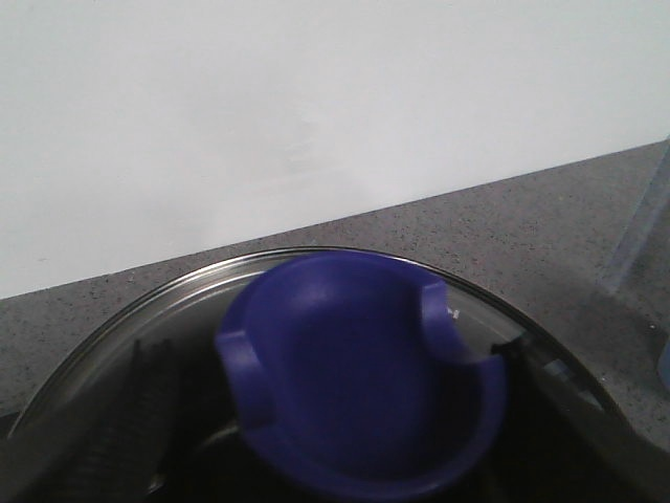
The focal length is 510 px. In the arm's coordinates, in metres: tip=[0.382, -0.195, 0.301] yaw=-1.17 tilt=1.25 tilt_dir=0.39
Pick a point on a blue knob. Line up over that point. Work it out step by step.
Blue knob: pixel (356, 376)
Going straight down, the gripper lands at: (333, 377)
Offset right in the picture ≈ 0.005 m
Offset up in the picture ≈ -0.003 m
Picture right, in the arm's axes = (cos(yaw), sin(yaw)) = (cos(-1.17), sin(-1.17)) = (0.390, -0.921)
Picture up, in the arm's axes = (-sin(yaw), cos(yaw)) = (0.921, 0.390)
Move = offset right · picture right + offset up · picture up = 0.005 · (0.390, -0.921) + (-0.003) · (0.921, 0.390) = (-0.001, -0.006) m
New position = tip + move = (0.382, -0.195) + (-0.001, -0.006) = (0.381, -0.201) m
Length of the move = √((-0.001)² + (-0.006)²) = 0.006 m
Lined up before moving (within 0.02 m)? 0.006 < 0.02, so yes
